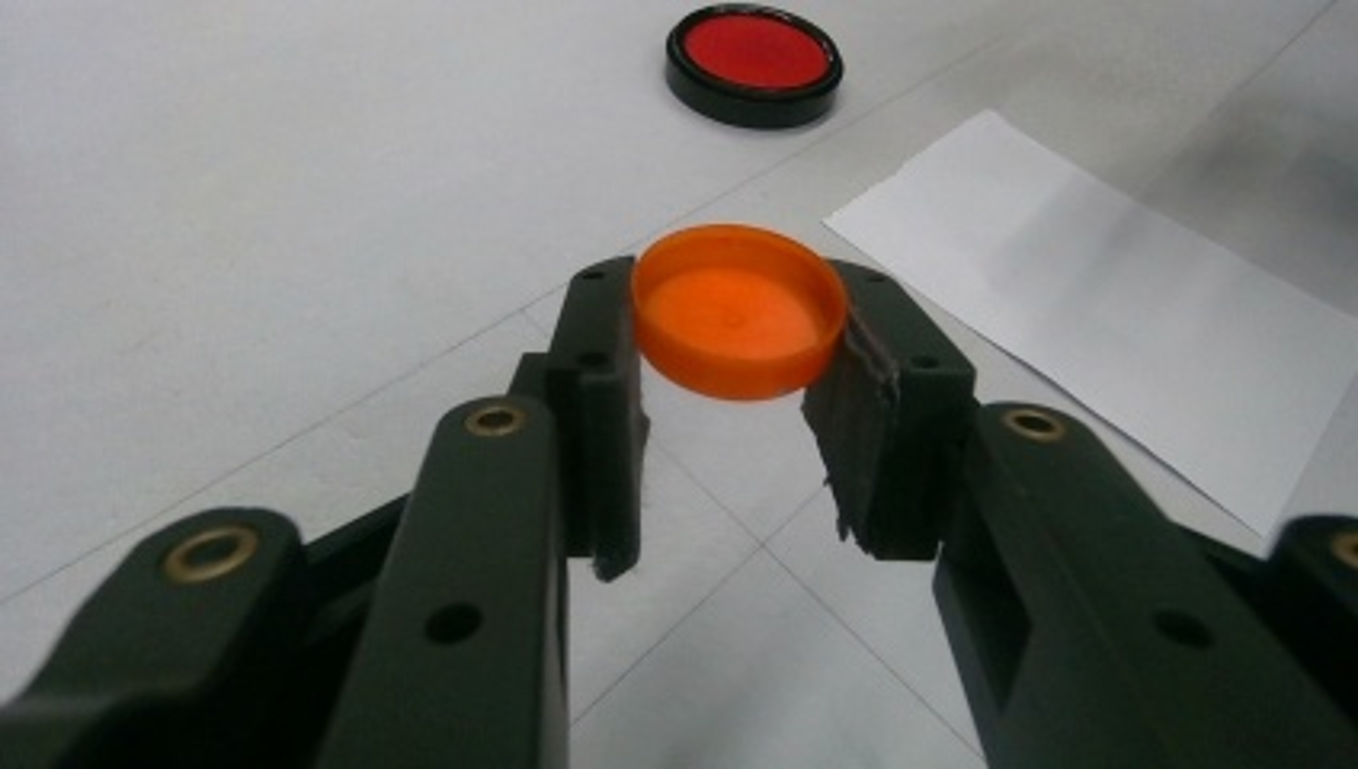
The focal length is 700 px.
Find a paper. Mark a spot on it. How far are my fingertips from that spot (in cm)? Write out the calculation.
Where the fingertips would meet: pixel (709, 354), depth: about 10.8 cm
Paper: pixel (1205, 357), depth: about 21.1 cm
Forward = object depth - fingertip depth = 21.1 - 10.8 = 10.3 cm
Right of the fingertips: about 15.7 cm
Down from the fingertips: about -0.4 cm
Straight-line distance = sqrt(forward^2 + right^2 + down^2) = sqrt(10.3^2 + 15.7^2 + (-0.4)^2) = 18.8 cm
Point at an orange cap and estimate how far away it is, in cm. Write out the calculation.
Pixel: (738, 296)
Edge pixels: (631, 286), (836, 337)
Size in pixels = sqrt((836 - 631)^2 + (337 - 286)^2) = 211 px
True size: about 3.2 cm
Depth = focal length * true size / size in pixels = 700 * 3.2 / 211 = 10.6 cm
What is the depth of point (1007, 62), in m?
0.309
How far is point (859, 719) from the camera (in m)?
0.140
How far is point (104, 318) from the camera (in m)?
0.179
